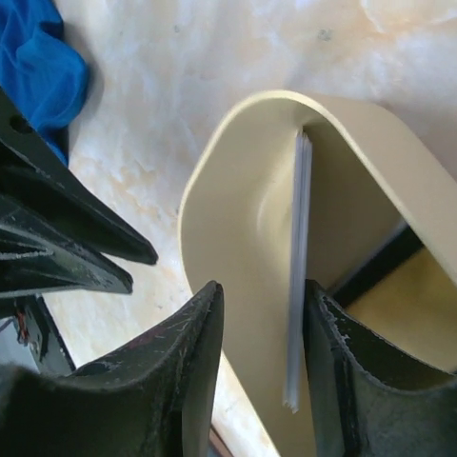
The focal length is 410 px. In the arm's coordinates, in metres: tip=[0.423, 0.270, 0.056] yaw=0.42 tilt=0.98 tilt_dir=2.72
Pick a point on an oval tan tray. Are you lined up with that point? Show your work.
Oval tan tray: pixel (384, 183)
Where the gripper would land if lowered straight down: (322, 268)
Error right in the picture ≈ 0.053 m
Error up in the picture ≈ 0.042 m
Picture right, in the arm's axes = (cos(yaw), sin(yaw)) = (cos(0.42), sin(0.42)) = (0.913, 0.408)
Picture up, in the arm's axes = (-sin(yaw), cos(yaw)) = (-0.408, 0.913)
Move = error right * picture right + error up * picture up = 0.053 * (0.913, 0.408) + 0.042 * (-0.408, 0.913) = (0.031, 0.060) m
Target = tip + move = (0.423, 0.270) + (0.031, 0.060) = (0.454, 0.330) m
Length of the move = sqrt(0.031^2 + 0.060^2) = 0.068 m
Lined up (within 0.02 m)? 0.068 >= 0.02, so no
